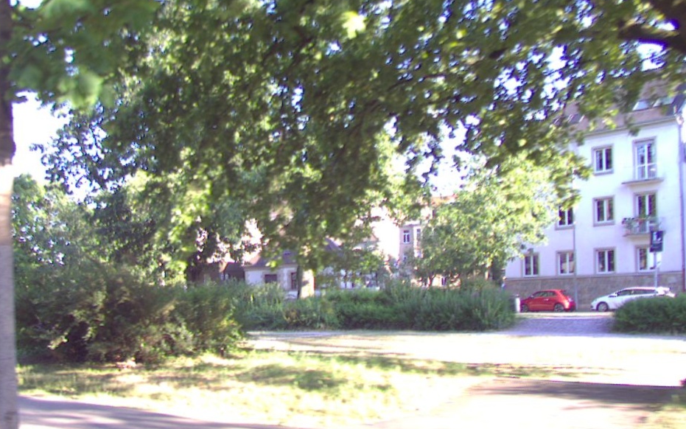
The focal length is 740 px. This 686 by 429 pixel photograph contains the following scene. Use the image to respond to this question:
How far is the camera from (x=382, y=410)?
7896 mm

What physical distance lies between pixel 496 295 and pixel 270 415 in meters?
23.7

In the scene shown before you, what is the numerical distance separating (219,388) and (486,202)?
28.4 meters

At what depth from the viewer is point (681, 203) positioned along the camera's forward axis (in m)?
49.6

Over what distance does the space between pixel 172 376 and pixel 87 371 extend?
2.22 meters

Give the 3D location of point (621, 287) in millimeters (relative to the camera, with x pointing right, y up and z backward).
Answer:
(17912, -4826, -51344)

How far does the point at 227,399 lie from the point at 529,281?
49.0m

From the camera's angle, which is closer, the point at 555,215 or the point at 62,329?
the point at 62,329

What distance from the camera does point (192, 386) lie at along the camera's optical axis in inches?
389

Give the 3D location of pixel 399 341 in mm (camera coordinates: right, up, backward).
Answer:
(1996, -4533, -27215)

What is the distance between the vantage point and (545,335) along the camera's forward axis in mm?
27554

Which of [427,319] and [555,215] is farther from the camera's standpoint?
[555,215]

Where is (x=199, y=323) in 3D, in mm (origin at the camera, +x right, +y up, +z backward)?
(-2539, -1849, -12701)

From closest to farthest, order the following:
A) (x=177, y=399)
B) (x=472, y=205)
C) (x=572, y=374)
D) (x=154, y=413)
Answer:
(x=154, y=413) < (x=177, y=399) < (x=572, y=374) < (x=472, y=205)

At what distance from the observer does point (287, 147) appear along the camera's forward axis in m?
10.9

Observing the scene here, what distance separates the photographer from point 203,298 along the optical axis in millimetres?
12603

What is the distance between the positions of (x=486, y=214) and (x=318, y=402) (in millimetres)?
28433

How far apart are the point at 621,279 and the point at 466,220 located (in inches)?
779

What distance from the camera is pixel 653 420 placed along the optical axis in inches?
283

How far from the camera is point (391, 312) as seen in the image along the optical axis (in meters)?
32.2

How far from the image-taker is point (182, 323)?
11897mm

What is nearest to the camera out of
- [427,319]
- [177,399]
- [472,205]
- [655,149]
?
[177,399]
